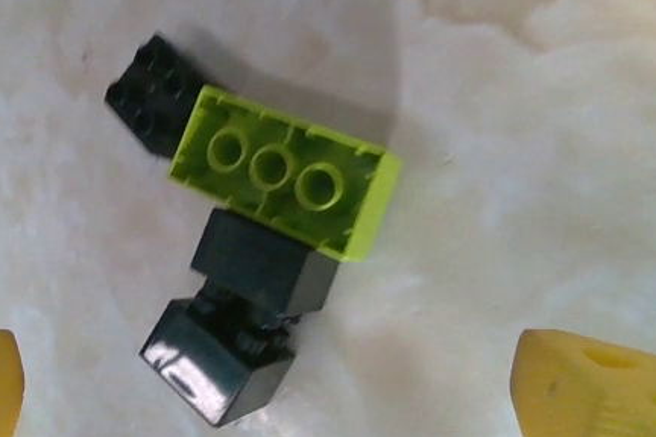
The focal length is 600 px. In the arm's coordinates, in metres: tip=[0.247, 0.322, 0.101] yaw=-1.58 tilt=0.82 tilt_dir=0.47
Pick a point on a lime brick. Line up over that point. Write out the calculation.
Lime brick: at (287, 172)
Spot straight below the gripper: (404, 330)
Offset right in the image ≈ -0.025 m
Offset up in the image ≈ 0.044 m
Image right, in the arm's axes = (cos(yaw), sin(yaw)) = (cos(-1.58), sin(-1.58)) = (-0.009, -1.000)
Image up, in the arm's axes = (-sin(yaw), cos(yaw)) = (1.000, -0.009)
Move = offset right * image right + offset up * image up = -0.025 * (-0.009, -1.000) + 0.044 * (1.000, -0.009) = (0.044, 0.025) m
Goal = tip + move = (0.247, 0.322) + (0.044, 0.025) = (0.291, 0.347) m
Length of the move = sqrt(0.044^2 + 0.025^2) = 0.051 m
Lined up before the move (within 0.02 m)? 0.051 >= 0.02, so no
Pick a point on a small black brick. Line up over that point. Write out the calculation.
Small black brick: at (151, 90)
Spot straight below the gripper: (404, 330)
Offset right in the image ≈ -0.075 m
Offset up in the image ≈ 0.076 m
Image right, in the arm's axes = (cos(yaw), sin(yaw)) = (cos(-1.58), sin(-1.58)) = (-0.009, -1.000)
Image up, in the arm's axes = (-sin(yaw), cos(yaw)) = (1.000, -0.009)
Move = offset right * image right + offset up * image up = -0.075 * (-0.009, -1.000) + 0.076 * (1.000, -0.009) = (0.077, 0.074) m
Goal = tip + move = (0.247, 0.322) + (0.077, 0.074) = (0.324, 0.396) m
Length of the move = sqrt(0.077^2 + 0.074^2) = 0.107 m
Lined up before the move (within 0.02 m)? 0.107 >= 0.02, so no
